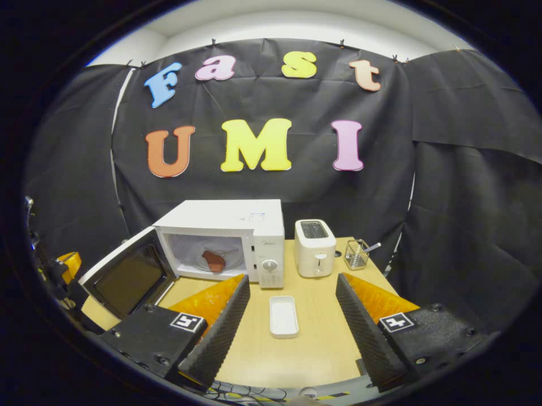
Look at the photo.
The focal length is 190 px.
Input: How much further from the lens than the empty white rectangular dish located at (283, 316) is the white toaster located at (314, 248)? Use a full sentence.
Output: Along the optical axis, the white toaster located at (314, 248) is offset behind the empty white rectangular dish located at (283, 316) by 14.9 centimeters.
Input: What is the true 3D distance from the white toaster located at (314, 248) to the empty white rectangular dish located at (283, 316)? Use a full sentence.
Output: In the real scene, the white toaster located at (314, 248) and the empty white rectangular dish located at (283, 316) are separated by 26.8 centimeters, point to point.
Input: distance from camera to the microwave located at (231, 225)? Use a full sentence.
Output: The distance between the lens and the microwave located at (231, 225) is 50.7 centimeters.
